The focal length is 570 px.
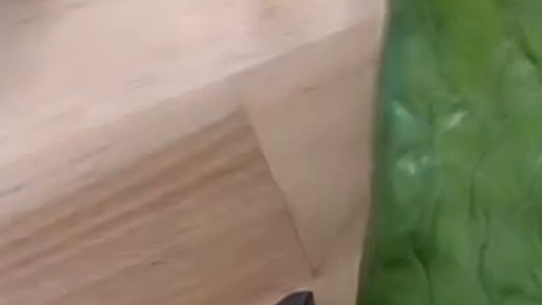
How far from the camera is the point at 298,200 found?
116 mm

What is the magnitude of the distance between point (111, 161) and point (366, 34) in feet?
0.19

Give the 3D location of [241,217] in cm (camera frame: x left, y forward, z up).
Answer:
(0.5, 11.7, -1.3)

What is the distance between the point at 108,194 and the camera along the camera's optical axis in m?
0.12

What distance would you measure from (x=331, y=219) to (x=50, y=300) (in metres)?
0.06

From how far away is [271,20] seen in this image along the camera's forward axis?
0.408 ft

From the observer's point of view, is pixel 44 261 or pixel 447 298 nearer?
pixel 447 298

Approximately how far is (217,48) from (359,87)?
0.03 metres

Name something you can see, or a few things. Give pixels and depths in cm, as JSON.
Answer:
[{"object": "cucumber", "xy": [474, 217], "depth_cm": 7.5}]

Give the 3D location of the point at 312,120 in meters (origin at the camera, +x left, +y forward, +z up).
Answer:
(-0.009, 0.119, 0.006)

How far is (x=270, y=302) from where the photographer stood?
0.11 metres

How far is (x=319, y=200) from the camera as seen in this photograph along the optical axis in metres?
0.11

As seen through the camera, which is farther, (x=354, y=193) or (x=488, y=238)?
(x=354, y=193)

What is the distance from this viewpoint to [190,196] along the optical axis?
0.12 metres

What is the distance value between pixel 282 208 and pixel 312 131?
0.69 inches

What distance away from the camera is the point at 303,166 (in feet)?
0.39

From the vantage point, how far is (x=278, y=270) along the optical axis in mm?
111

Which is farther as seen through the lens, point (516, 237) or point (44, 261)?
point (44, 261)
